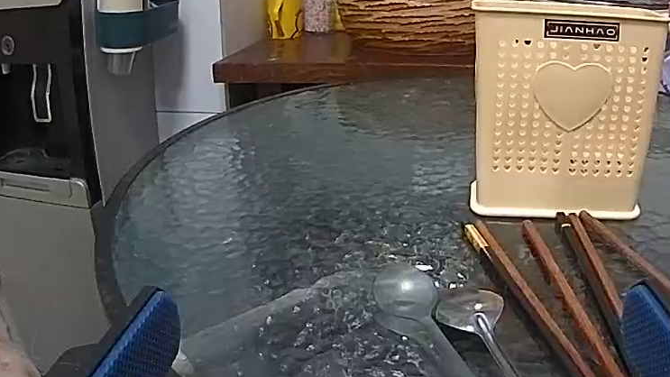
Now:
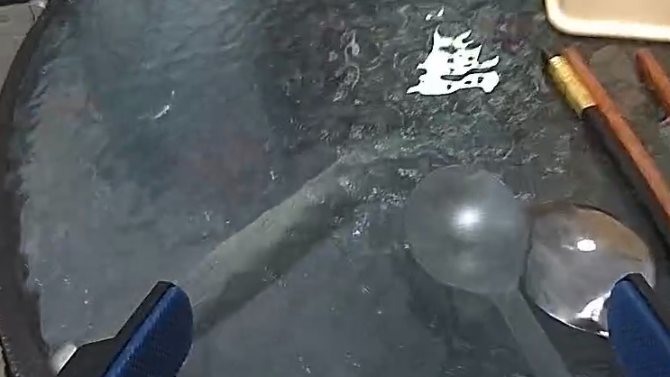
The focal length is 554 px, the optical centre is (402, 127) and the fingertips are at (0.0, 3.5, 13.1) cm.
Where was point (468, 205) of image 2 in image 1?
[404, 280]
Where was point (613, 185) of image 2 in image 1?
[494, 285]
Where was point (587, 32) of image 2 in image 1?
[494, 214]
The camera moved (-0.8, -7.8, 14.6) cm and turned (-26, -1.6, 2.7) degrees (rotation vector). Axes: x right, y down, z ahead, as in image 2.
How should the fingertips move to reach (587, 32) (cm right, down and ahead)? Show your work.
Same point in image 1: (494, 214)
Lens distortion: too large to triangulate
Depth by eye ~ 24.6 cm
Right of the camera ~ 8.6 cm
Down from the camera ~ -4.4 cm
Offset = (right, down, depth) - fingertips = (8.6, -4.4, 24.6) - (0.0, 3.5, 13.1) = (8.6, -7.9, 11.5) cm
Between the fingers? no
